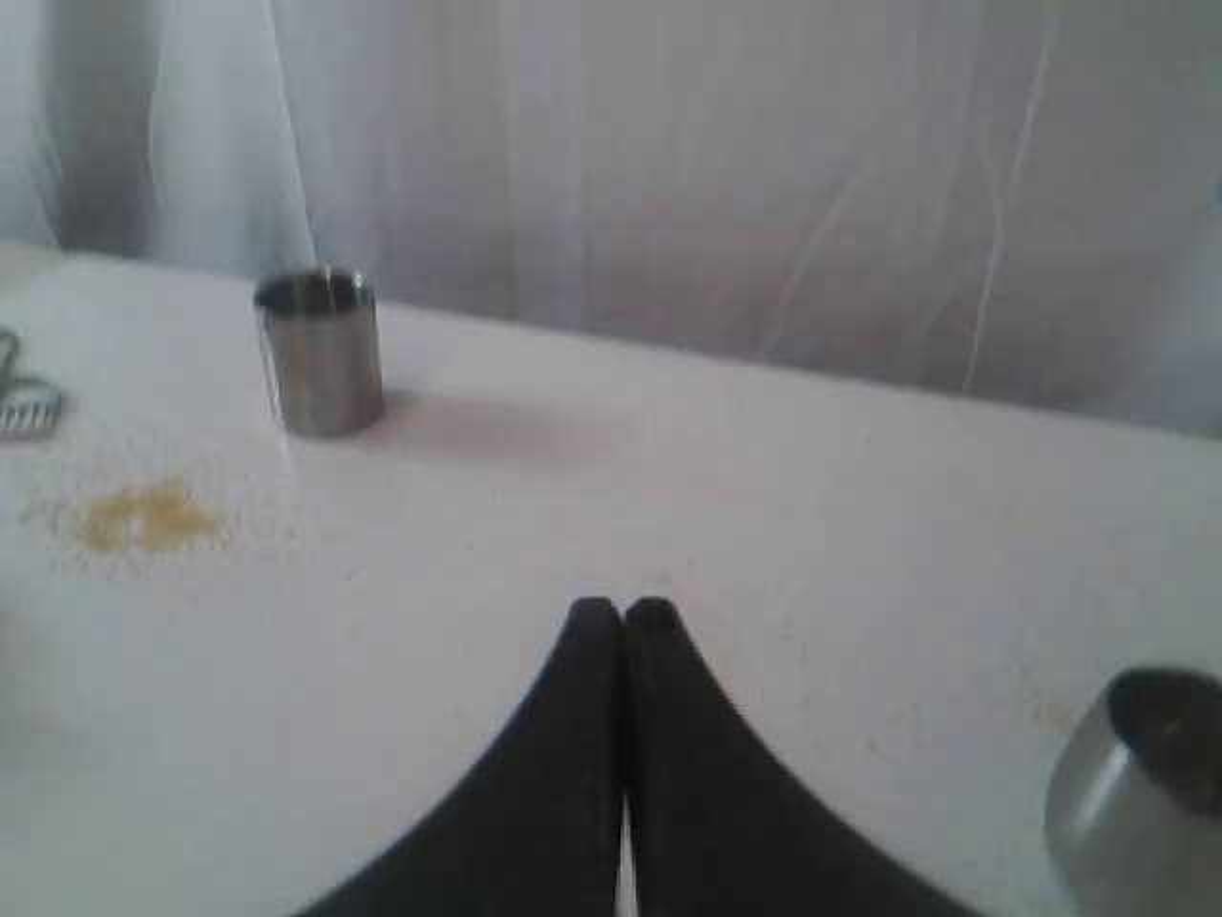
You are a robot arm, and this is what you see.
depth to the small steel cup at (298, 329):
56.1 cm
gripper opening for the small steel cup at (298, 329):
6.7 cm
